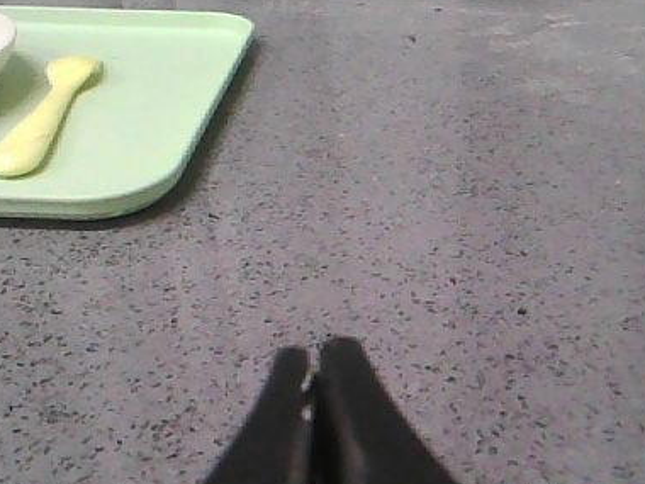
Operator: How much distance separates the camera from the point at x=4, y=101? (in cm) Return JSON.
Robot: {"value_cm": 43.4}
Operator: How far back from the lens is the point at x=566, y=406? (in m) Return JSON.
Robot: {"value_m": 0.236}
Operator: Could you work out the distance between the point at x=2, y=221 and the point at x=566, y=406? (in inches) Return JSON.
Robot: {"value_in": 8.6}
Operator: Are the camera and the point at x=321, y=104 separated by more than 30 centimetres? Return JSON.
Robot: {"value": true}
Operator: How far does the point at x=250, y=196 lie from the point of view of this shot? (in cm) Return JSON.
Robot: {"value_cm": 34.4}
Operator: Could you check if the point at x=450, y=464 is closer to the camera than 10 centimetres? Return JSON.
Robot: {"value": false}
